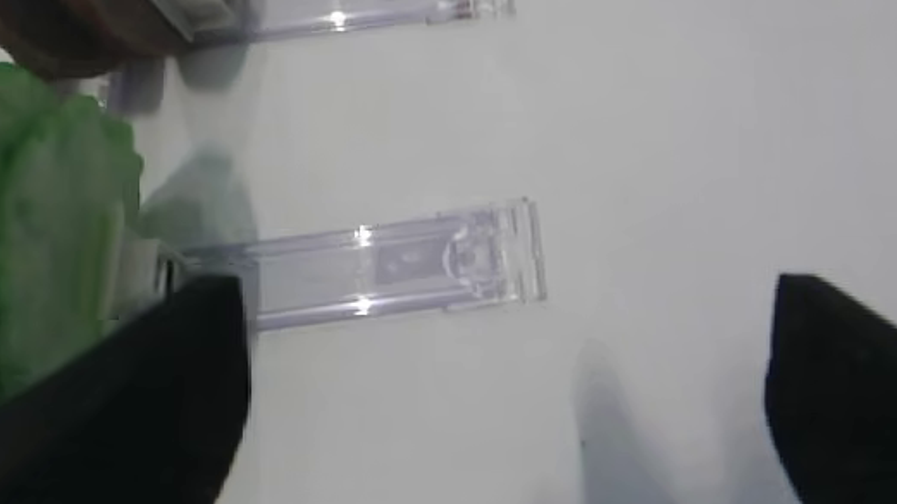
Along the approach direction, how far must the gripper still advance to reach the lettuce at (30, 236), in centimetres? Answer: About 10.3 cm.
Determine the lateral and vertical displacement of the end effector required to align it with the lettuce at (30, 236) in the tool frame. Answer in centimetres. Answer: Left 13.0 cm, down 3.7 cm.
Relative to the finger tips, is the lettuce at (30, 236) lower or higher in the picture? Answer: Higher.
